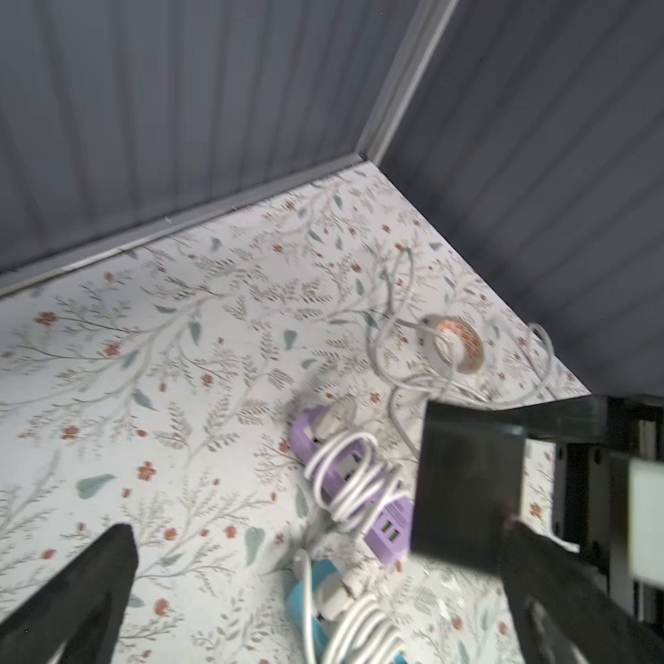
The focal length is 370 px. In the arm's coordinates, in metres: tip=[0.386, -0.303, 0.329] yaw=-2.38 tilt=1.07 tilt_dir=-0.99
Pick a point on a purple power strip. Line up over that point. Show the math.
Purple power strip: pixel (388, 535)
Going straight down, the gripper lands at: (213, 573)
Gap right in the image ≈ 0.149 m
Gap up in the image ≈ 0.027 m
Image right, in the arm's axes = (cos(yaw), sin(yaw)) = (cos(-2.38), sin(-2.38)) = (-0.724, -0.690)
Image up, in the arm's axes = (-sin(yaw), cos(yaw)) = (0.690, -0.724)
Move = gap right × image right + gap up × image up = 0.149 × (-0.724, -0.690) + 0.027 × (0.690, -0.724) = (-0.089, -0.122) m
Target = tip + move = (0.386, -0.303) + (-0.089, -0.122) = (0.297, -0.425) m
Length of the move = √((-0.089)² + (-0.122)²) = 0.151 m
Already lined up (within 0.02 m)? 0.151 ≥ 0.02, so no
